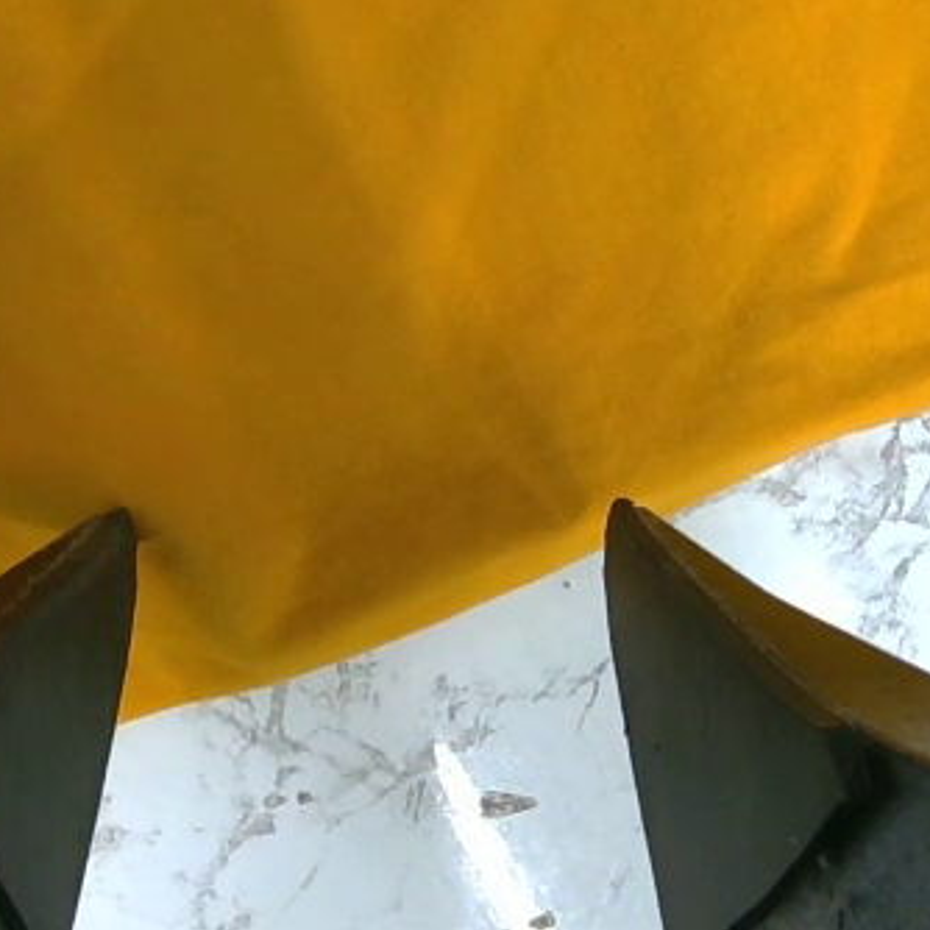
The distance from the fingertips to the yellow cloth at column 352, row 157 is 5.2 centimeters.
